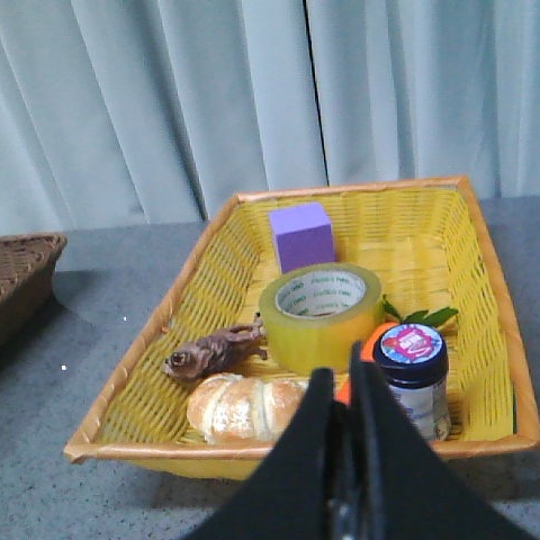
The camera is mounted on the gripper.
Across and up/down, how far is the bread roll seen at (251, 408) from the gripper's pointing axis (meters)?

Aligning the claw with the bread roll seen at (251, 408) in gripper coordinates takes 0.061 m to the left and 0.154 m down.

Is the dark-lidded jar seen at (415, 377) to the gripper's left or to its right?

Should be right.

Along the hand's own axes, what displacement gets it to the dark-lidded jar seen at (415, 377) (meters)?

The hand-frame displacement from the fingertips to the dark-lidded jar seen at (415, 377) is 0.046 m to the right, 0.123 m down and 0.203 m forward.

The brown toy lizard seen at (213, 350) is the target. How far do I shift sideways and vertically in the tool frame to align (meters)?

Move 0.102 m to the left and 0.152 m down.

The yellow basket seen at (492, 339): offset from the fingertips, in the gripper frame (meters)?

The hand-frame displacement from the fingertips to the yellow basket seen at (492, 339) is 0.111 m to the right, 0.131 m down and 0.268 m forward.

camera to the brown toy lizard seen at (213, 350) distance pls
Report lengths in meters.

Somewhere near 0.438 m.

